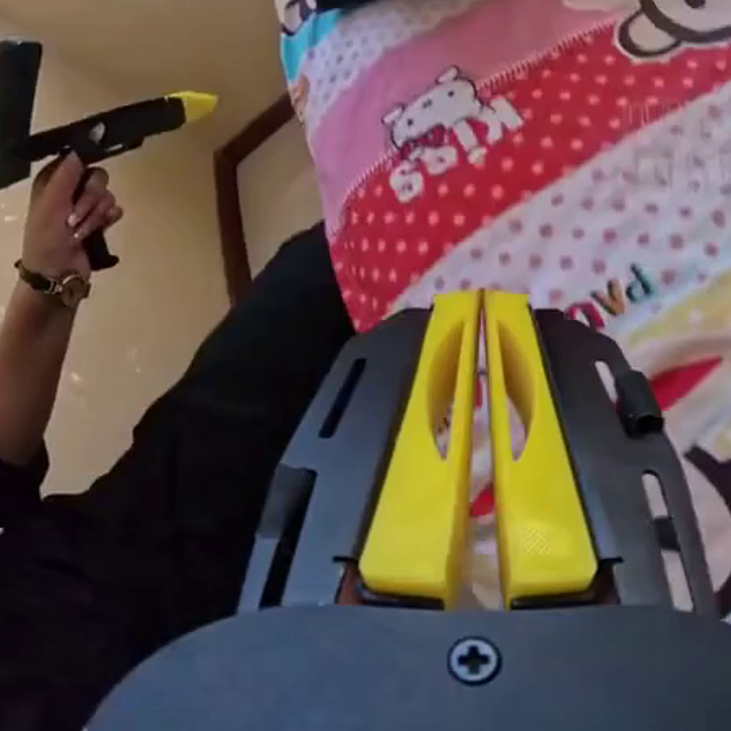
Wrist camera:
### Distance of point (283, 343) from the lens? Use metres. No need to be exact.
0.33 m

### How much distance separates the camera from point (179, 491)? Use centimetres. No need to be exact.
33 cm

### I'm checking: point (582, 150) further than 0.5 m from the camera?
Nope

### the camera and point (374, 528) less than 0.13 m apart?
Yep

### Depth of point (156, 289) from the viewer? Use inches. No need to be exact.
40 in

